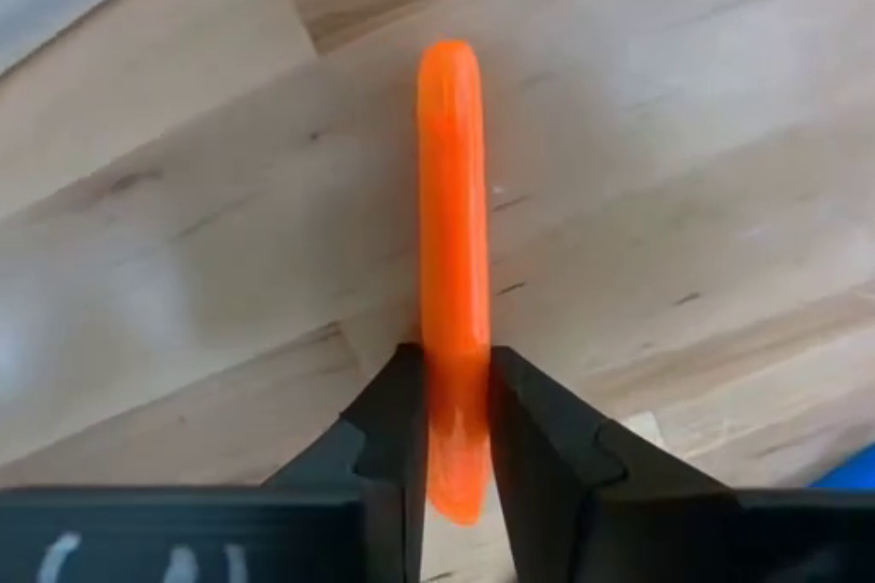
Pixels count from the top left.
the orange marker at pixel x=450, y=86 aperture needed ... 1 cm
